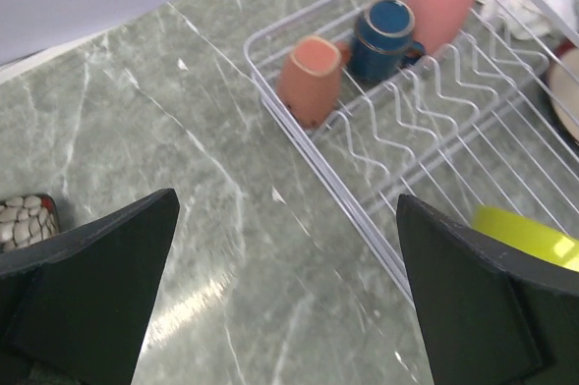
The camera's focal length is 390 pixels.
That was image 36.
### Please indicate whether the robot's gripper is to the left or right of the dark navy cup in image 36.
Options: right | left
left

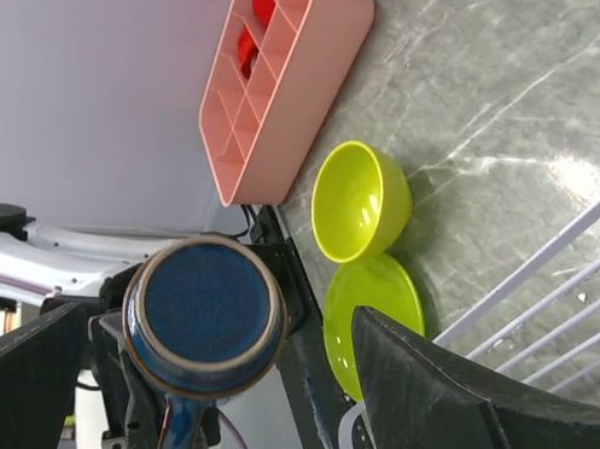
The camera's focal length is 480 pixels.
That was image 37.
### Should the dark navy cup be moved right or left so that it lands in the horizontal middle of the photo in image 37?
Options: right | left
right

